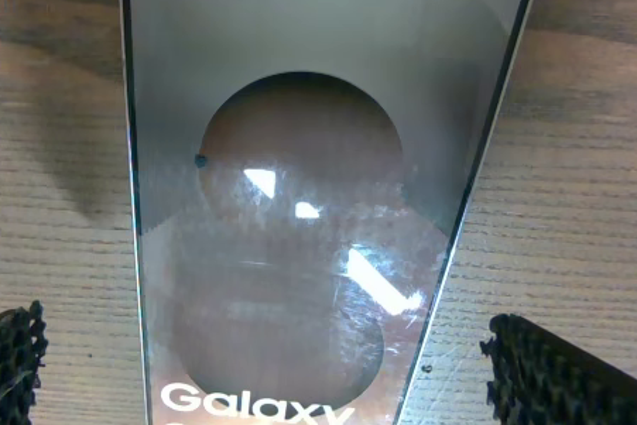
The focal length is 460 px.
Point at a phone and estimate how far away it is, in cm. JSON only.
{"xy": [324, 34], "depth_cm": 9.4}
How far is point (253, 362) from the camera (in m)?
0.133
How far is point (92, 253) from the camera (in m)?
0.124
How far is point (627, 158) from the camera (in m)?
0.108
